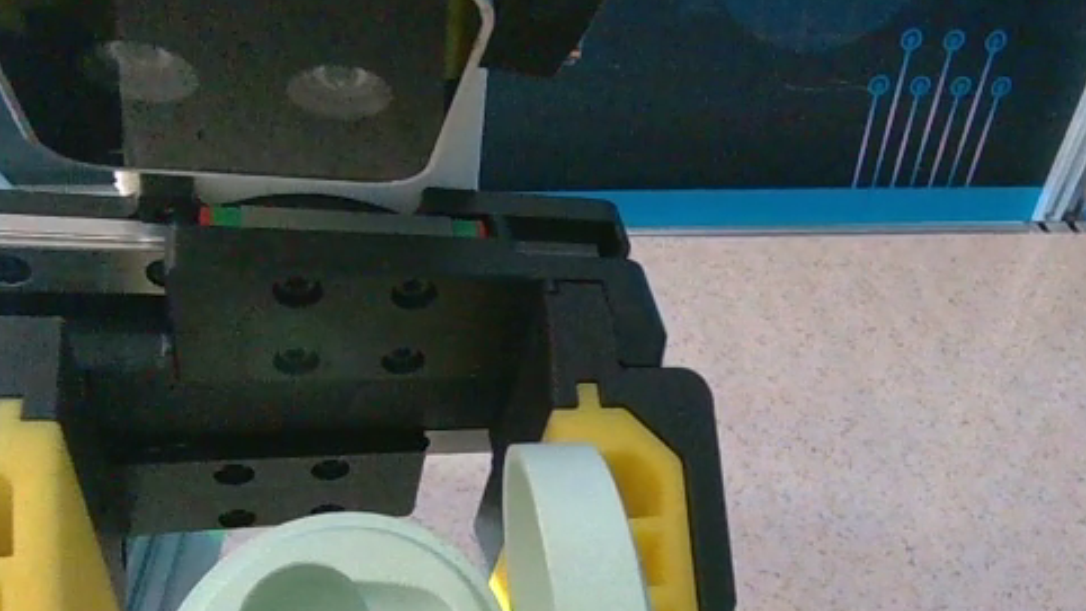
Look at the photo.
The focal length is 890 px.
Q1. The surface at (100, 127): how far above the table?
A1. Its height is 35.4 centimeters.

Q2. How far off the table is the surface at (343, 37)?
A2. It's 36.6 centimeters up.

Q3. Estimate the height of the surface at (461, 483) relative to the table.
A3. Its height is 0.0 centimeters.

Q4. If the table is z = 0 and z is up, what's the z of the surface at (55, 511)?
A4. It's 31.7 centimeters up.

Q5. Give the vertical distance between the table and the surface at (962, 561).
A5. Its height is 0.0 centimeters.

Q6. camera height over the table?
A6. It's 39.9 centimeters up.

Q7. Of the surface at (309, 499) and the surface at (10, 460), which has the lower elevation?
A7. The surface at (309, 499) is lower.

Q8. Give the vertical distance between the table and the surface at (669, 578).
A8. Its height is 29.5 centimeters.

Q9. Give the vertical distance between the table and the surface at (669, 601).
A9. It's 29.4 centimeters up.

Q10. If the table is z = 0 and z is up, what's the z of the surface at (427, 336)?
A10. Its height is 30.9 centimeters.

